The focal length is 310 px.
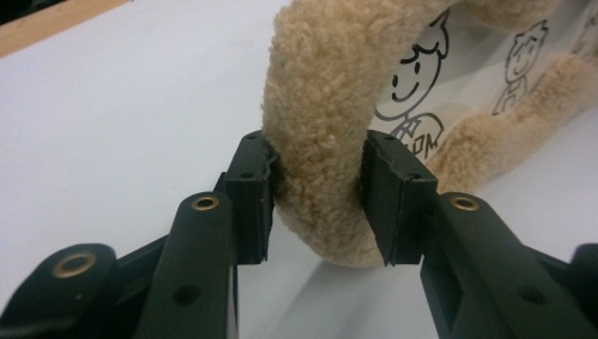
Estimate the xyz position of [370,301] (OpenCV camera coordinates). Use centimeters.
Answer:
(3.2, 5.9, 13.6)

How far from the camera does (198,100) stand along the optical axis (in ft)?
0.712

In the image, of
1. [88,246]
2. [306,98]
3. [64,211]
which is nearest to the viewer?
[88,246]

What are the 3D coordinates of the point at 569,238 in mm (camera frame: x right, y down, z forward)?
(140, 35, 157)

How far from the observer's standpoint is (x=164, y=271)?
0.184 ft

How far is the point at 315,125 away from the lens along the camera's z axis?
3.53 inches

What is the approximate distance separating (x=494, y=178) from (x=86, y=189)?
0.768 ft

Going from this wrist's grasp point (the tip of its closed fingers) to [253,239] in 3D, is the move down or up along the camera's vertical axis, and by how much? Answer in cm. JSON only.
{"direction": "down", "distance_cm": 2.4}

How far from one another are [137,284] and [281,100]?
60 mm

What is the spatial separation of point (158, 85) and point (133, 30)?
0.090 m

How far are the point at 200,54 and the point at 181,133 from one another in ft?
0.298

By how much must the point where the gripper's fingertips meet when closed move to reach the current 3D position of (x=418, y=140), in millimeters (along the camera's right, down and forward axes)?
(53, -10, 41)

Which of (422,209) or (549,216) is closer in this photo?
(422,209)

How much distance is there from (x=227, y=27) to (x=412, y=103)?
0.213 meters

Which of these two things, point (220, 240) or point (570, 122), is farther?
point (570, 122)

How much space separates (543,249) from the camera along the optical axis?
153 millimetres

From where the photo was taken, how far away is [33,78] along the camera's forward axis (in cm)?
22.8

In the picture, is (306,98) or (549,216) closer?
(306,98)

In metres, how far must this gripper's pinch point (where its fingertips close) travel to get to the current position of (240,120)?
0.111

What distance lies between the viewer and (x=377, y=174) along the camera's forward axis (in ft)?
0.307

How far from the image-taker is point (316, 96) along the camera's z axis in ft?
0.286

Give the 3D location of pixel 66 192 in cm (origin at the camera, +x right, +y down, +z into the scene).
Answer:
(-12.8, 1.3, 16.8)

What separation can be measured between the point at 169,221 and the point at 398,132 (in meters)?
0.122

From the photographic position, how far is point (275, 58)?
0.090 m

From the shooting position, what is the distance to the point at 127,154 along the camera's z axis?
0.608 ft

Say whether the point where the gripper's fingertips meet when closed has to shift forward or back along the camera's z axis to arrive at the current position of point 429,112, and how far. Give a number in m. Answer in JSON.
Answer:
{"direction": "forward", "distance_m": 0.034}

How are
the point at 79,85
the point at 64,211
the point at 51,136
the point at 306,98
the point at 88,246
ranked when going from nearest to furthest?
1. the point at 88,246
2. the point at 306,98
3. the point at 64,211
4. the point at 51,136
5. the point at 79,85
